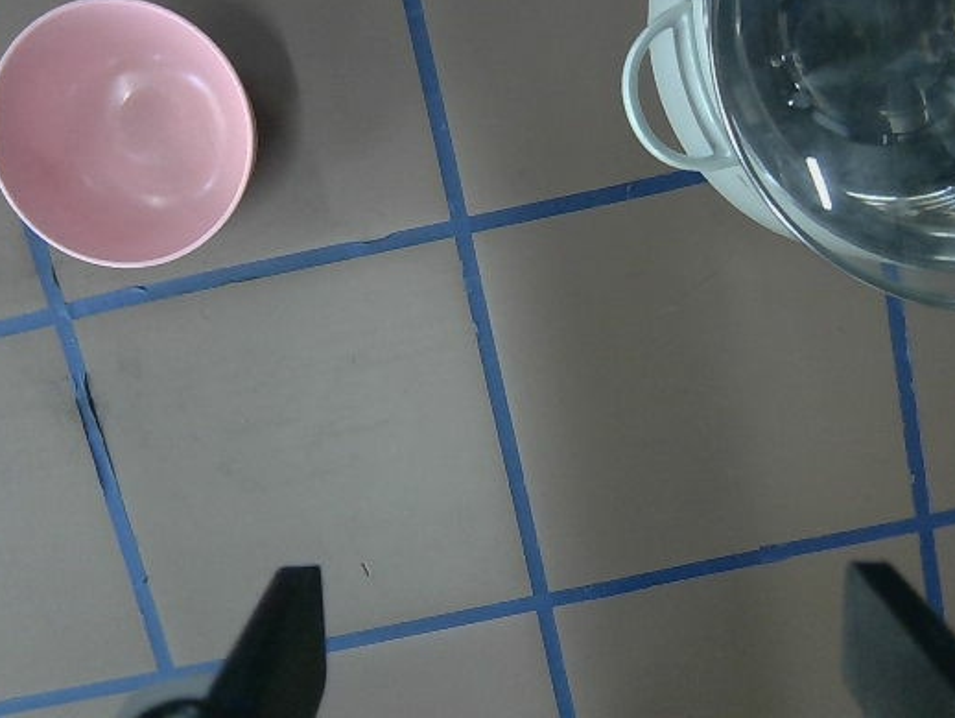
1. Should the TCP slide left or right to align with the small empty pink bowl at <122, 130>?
Left
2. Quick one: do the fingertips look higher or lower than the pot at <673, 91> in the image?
Lower
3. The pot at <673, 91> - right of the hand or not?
Yep
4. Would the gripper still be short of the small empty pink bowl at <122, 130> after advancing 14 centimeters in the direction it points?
Yep
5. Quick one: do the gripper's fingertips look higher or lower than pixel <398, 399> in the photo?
Lower
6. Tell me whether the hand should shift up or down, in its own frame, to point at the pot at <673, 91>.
Up
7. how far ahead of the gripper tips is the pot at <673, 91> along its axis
26.0 centimeters
